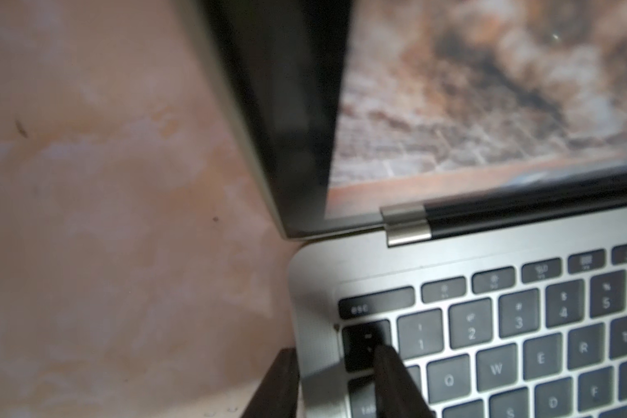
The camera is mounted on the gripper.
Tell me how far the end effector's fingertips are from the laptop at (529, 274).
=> 72 mm from the fingertips.
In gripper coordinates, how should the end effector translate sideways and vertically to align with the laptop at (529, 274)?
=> It's 66 mm to the right and 26 mm up in the gripper's frame.
